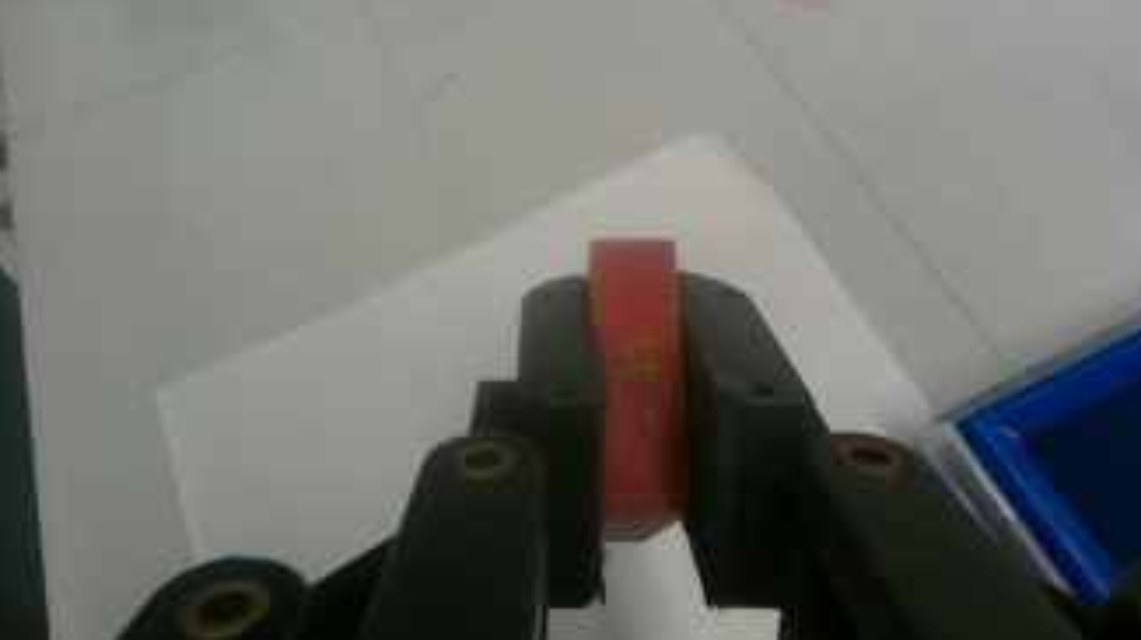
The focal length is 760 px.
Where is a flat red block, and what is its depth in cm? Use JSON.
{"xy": [635, 386], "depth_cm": 9.1}
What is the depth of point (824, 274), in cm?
17.1
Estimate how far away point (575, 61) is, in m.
0.21
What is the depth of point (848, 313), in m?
0.17
